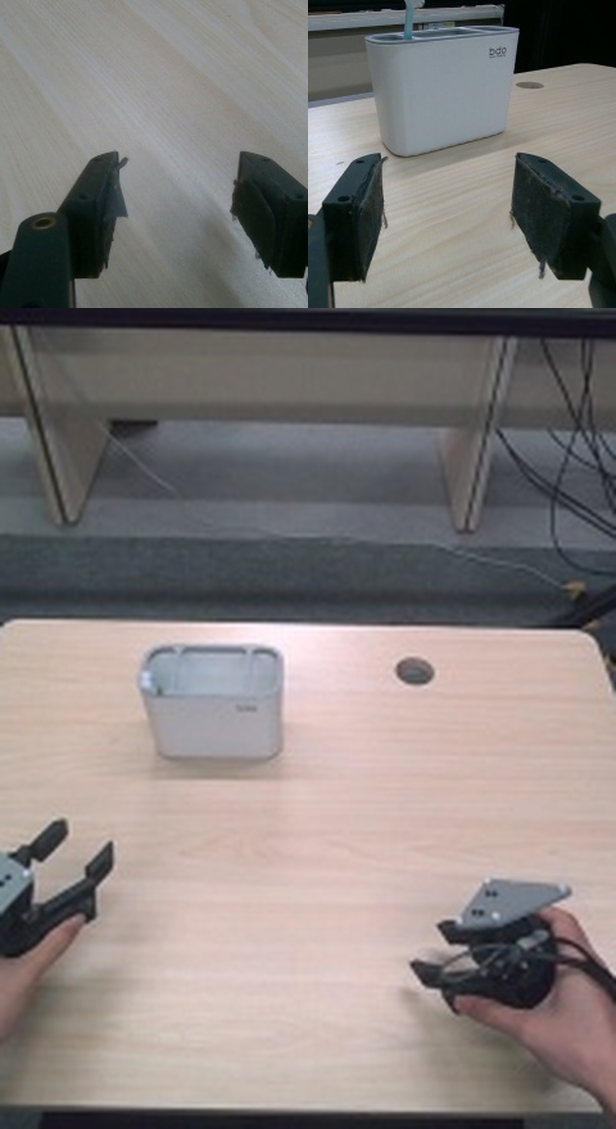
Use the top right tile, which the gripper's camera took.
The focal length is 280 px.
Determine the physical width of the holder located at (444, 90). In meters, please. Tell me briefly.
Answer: Just about 0.142 m.
